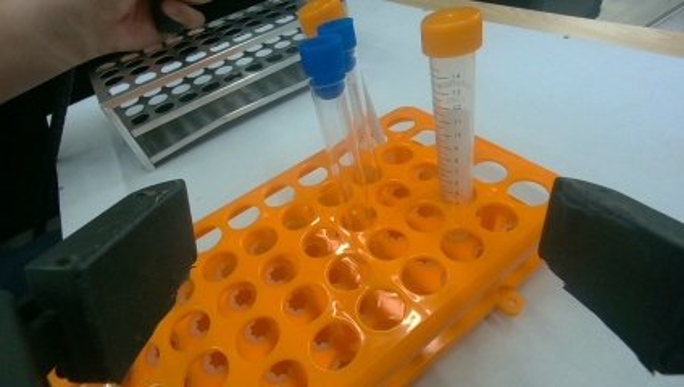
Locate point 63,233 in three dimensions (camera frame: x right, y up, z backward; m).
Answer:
(-0.226, -0.031, -0.283)

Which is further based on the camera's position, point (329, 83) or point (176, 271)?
point (329, 83)

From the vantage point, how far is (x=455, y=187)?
0.533 ft

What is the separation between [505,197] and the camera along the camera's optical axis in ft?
0.540

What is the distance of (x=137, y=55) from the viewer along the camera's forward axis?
342mm

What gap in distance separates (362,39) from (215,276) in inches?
15.07

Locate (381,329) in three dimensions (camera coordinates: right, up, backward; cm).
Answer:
(1.6, -5.3, -13.6)

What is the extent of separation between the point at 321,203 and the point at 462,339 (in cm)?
9.7

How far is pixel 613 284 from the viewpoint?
0.067 metres

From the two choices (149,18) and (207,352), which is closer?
(207,352)

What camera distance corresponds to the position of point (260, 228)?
0.180 metres

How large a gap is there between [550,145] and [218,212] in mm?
232

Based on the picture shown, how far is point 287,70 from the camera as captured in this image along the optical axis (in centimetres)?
36.6

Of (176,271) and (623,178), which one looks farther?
(623,178)

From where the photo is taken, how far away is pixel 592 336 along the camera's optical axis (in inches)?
6.27

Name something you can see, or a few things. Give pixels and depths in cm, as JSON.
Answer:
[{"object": "rack", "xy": [355, 273], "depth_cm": 15.3}]

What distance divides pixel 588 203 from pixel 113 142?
43.3cm

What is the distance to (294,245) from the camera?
0.549 ft
